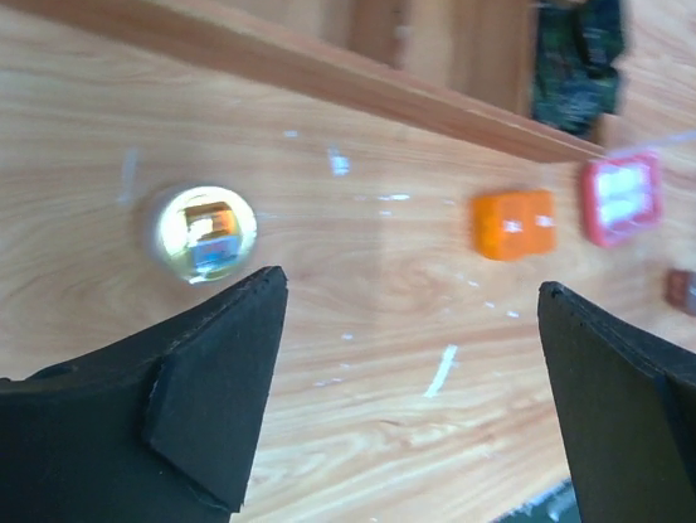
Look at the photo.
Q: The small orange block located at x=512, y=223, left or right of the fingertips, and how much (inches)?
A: right 2.3 in
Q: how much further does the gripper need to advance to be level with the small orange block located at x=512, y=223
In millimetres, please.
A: 110 mm
